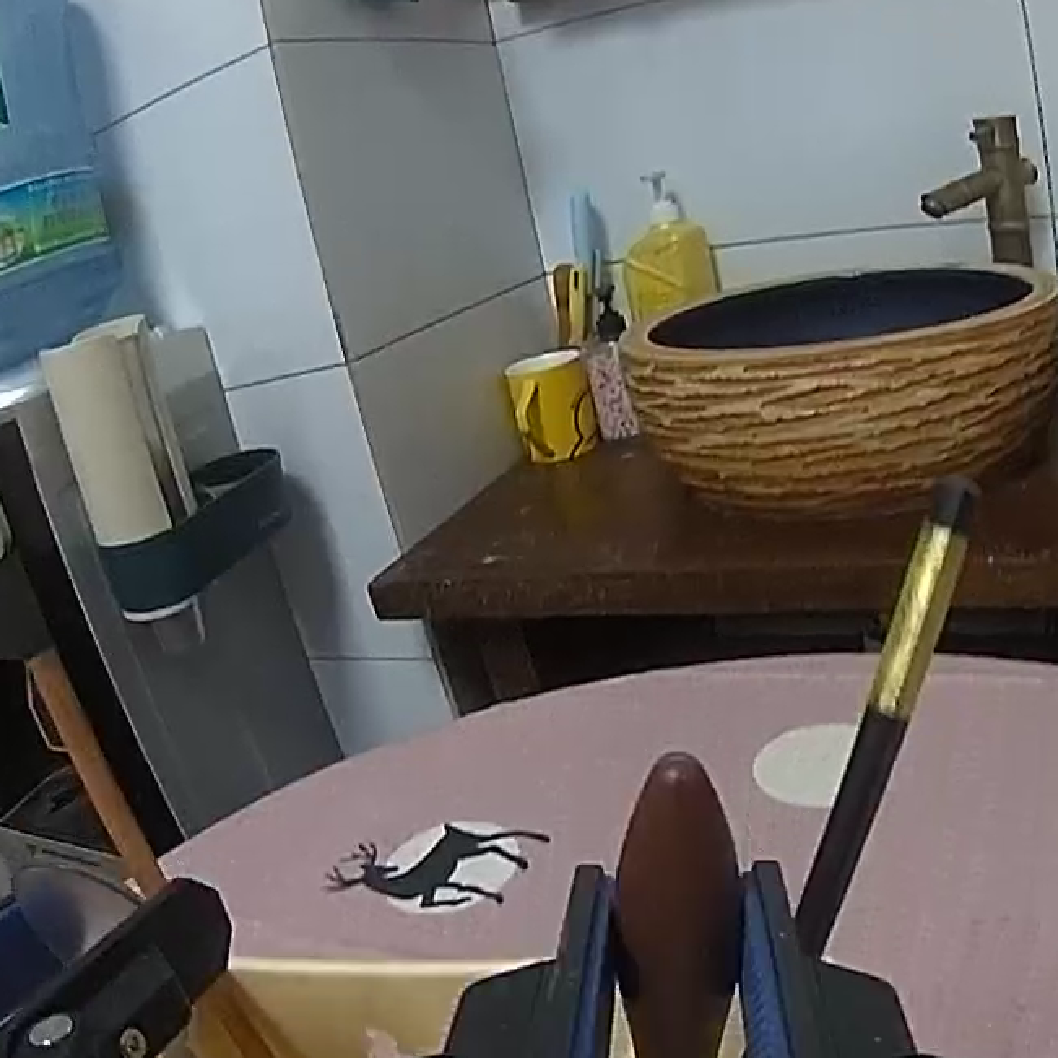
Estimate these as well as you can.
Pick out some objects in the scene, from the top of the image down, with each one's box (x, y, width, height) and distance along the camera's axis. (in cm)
1. yellow pump bottle: [622, 171, 98, 154], 102.4 cm
2. yellow mug: [504, 349, 97, 116], 102.9 cm

